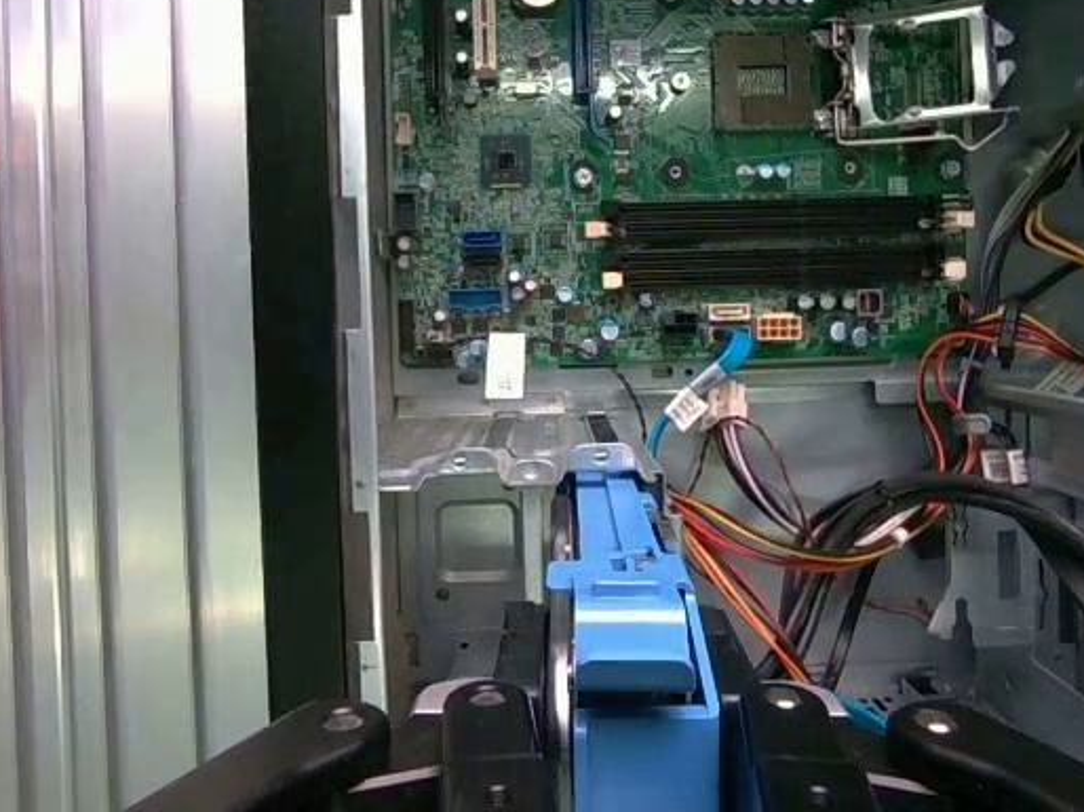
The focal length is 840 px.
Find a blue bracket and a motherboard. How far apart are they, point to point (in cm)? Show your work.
Blue bracket: at (648, 705), depth ≈ 11.6 cm
Motherboard: at (631, 180), depth ≈ 35.3 cm
Offset across the image ≈ 11.3 cm
Depth offset = 35.3 − 11.6 = 23.7 cm
Distance = √(offset across the image² + depth offset²) = √(11.3² + 23.7²) = 26.3 cm
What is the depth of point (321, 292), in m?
0.197
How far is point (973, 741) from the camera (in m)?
0.100
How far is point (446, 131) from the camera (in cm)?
35.1
